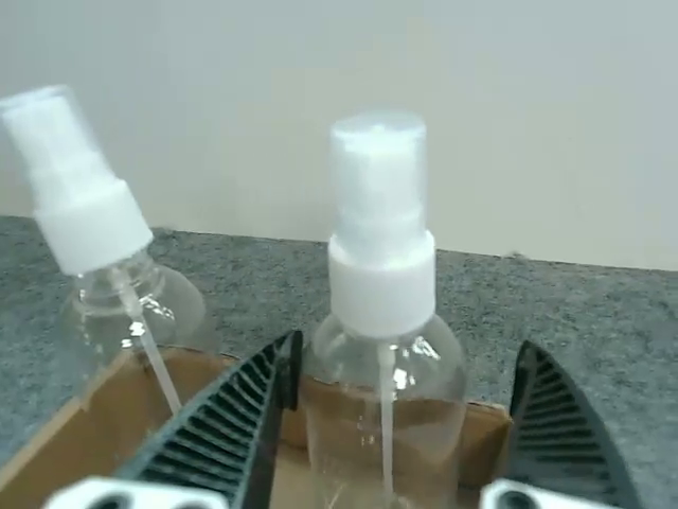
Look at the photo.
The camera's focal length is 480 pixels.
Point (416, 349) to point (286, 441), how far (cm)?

11.5 centimeters

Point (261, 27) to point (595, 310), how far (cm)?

23.5 centimeters

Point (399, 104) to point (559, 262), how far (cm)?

13.5 centimeters

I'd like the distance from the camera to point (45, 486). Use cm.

15.3 centimeters

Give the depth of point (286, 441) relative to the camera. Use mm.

192 millimeters

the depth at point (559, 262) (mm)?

290 millimeters

